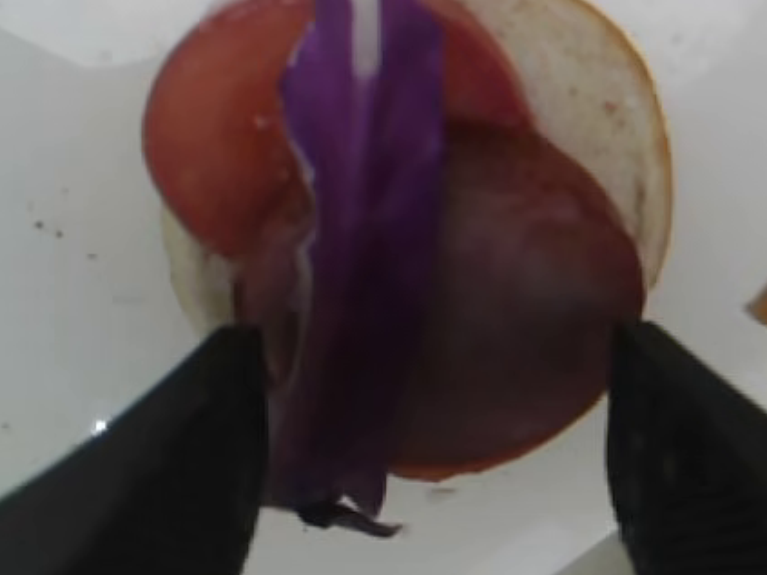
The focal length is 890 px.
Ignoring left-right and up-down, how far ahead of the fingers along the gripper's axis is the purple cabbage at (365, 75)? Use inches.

0.3in

